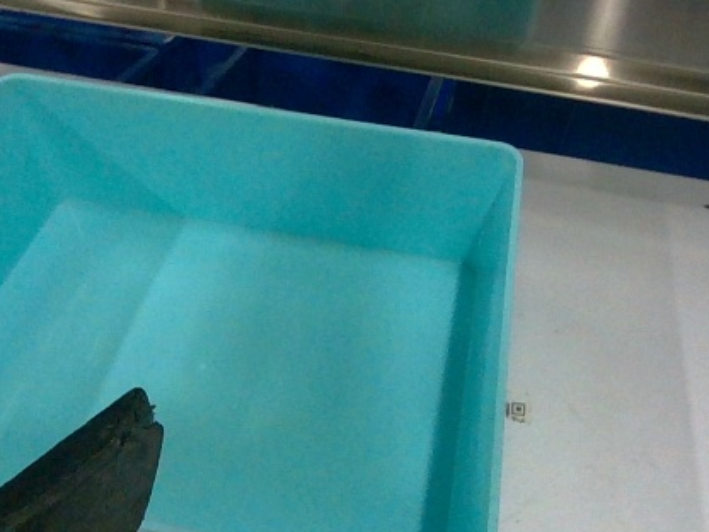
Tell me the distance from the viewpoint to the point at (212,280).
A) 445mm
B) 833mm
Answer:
A)
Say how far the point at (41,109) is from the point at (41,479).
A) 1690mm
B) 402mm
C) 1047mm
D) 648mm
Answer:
B)
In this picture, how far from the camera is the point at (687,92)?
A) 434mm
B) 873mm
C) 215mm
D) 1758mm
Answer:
A)
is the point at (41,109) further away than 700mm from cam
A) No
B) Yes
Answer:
A)
